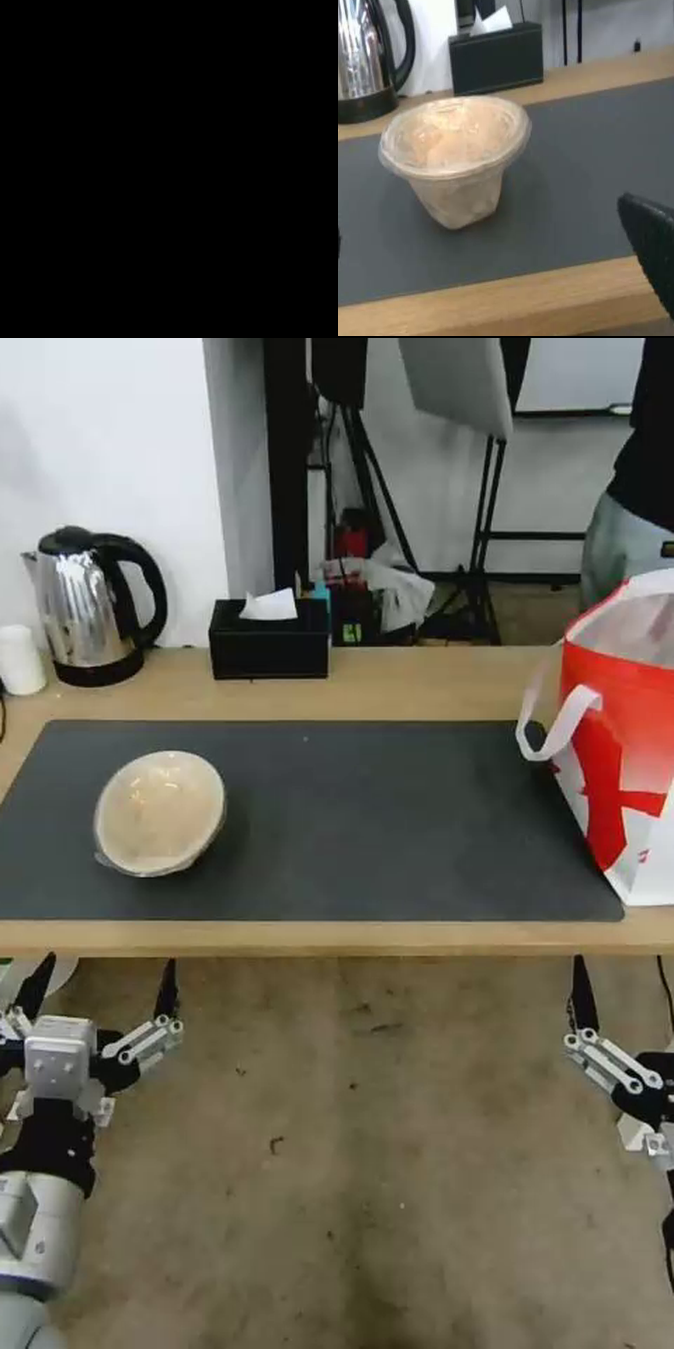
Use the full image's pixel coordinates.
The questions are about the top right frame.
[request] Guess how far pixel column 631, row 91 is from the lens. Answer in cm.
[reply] Roughly 62.4 cm.
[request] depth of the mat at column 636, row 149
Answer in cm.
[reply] I'd say 42.5 cm.
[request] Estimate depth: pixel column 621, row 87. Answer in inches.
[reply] Close to 25.9 in.
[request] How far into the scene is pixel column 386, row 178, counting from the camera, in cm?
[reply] Its depth is about 43.4 cm.
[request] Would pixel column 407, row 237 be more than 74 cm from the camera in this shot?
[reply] no
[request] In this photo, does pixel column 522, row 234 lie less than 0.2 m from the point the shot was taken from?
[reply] no
